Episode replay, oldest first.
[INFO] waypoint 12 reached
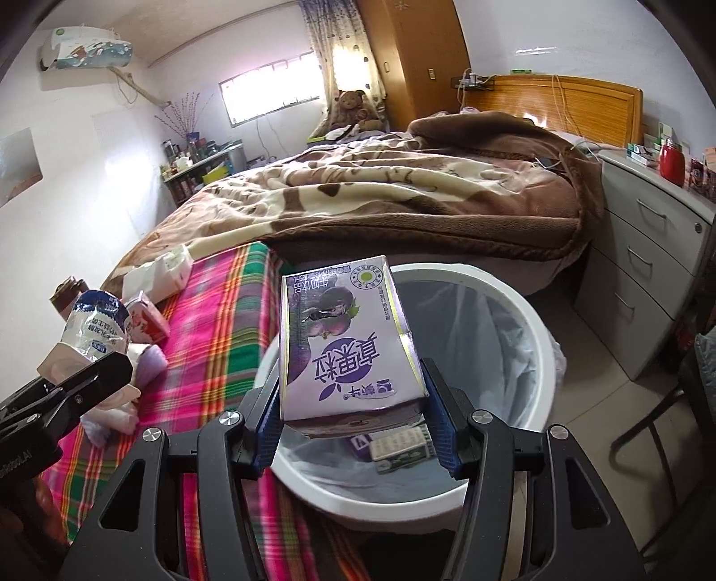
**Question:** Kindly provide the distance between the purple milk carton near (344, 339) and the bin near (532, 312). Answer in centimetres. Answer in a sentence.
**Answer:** distance from the purple milk carton near (344, 339) to the bin near (532, 312) is roughly 16.8cm

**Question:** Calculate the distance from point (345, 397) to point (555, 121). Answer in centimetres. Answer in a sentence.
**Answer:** The segment joining point (345, 397) and point (555, 121) has a length of 147.7cm.

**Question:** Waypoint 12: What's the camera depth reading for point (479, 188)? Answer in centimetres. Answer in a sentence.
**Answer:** The image puts point (479, 188) at a depth of 57.6cm.

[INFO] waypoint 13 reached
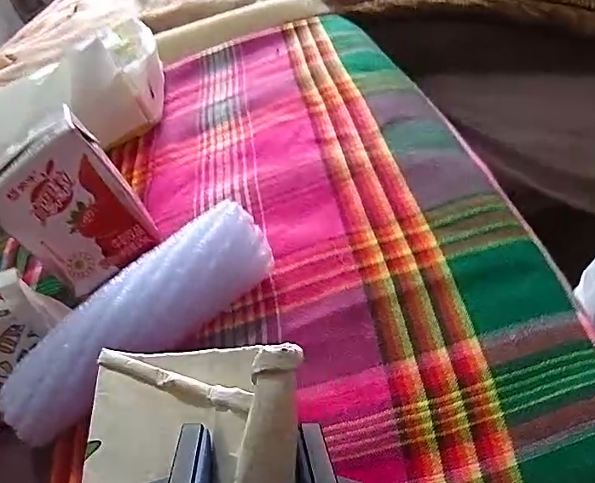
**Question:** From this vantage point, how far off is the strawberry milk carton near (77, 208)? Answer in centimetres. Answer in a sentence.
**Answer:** From where the picture was taken, the strawberry milk carton near (77, 208) is about 20.9cm away.

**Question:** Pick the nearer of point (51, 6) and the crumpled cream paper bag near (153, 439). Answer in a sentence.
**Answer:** Of point (51, 6) and the crumpled cream paper bag near (153, 439), the lower depth value goes to the crumpled cream paper bag near (153, 439).

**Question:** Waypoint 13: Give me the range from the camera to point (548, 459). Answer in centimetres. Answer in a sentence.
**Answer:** In camera coordinates, point (548, 459) has a depth of 12.1cm.

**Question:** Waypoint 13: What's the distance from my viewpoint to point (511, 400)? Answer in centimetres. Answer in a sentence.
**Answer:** The range from the camera to point (511, 400) is 13.7cm.

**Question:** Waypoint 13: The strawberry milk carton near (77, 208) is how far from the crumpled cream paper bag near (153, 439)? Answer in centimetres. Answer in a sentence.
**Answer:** The crumpled cream paper bag near (153, 439) and the strawberry milk carton near (77, 208) sit about 12.6cm from each other.

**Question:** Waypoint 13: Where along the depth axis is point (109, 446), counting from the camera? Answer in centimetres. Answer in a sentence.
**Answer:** Relative to the camera, point (109, 446) sits at a depth of 11.9cm.

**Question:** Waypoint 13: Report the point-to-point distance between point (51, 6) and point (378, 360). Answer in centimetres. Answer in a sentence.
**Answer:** The direct distance between point (51, 6) and point (378, 360) works out to 137.3cm.

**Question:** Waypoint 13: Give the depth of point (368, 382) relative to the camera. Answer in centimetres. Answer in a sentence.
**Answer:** Looking through the camera, point (368, 382) is about 15.5cm away.

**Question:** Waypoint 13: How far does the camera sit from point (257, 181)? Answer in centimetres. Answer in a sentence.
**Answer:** The z-distance from the camera to point (257, 181) is 24.4cm.

